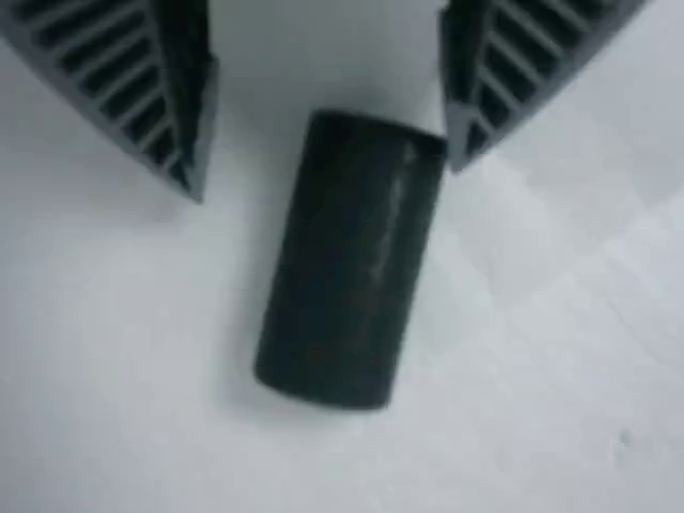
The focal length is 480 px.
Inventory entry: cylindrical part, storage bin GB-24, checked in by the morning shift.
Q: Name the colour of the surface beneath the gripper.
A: The surface is white.
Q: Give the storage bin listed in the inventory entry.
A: Bin GB-24
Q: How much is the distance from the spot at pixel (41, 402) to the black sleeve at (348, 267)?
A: The distance is about 0.109 meters.
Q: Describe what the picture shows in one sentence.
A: A dark cylindrical object rests on a pale surface, with two ribbed gripper fingers reaching in from the top of the view.
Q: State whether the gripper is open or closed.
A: The gripper is open.
